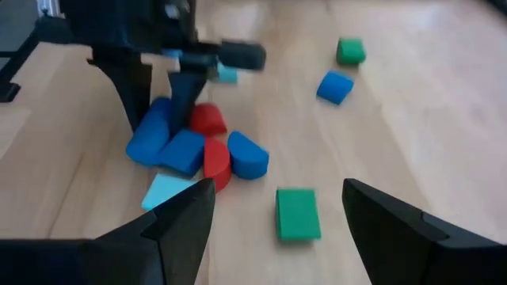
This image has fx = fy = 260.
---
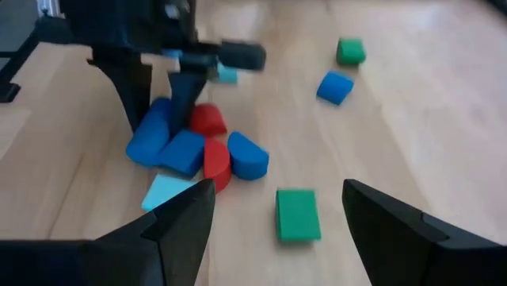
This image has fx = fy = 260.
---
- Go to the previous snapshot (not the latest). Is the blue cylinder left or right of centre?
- Right.
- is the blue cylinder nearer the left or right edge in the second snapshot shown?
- Right.
